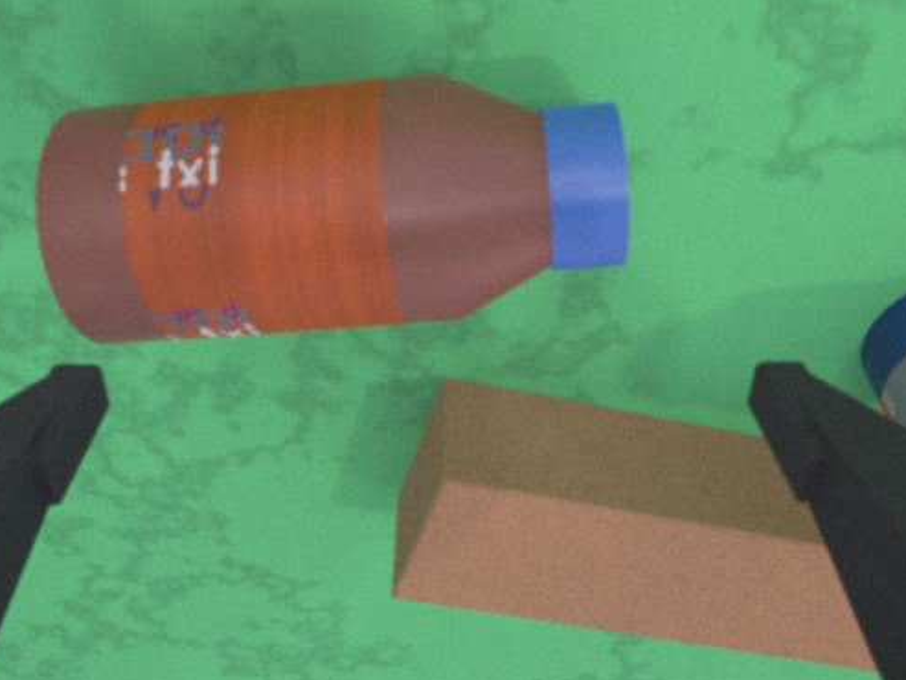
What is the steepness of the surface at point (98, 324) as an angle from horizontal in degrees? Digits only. 14
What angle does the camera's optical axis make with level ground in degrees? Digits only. 45
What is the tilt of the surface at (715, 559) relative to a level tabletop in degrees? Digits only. 0
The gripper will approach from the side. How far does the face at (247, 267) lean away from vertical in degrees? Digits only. 76
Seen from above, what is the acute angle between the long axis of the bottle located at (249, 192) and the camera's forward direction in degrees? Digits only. 84
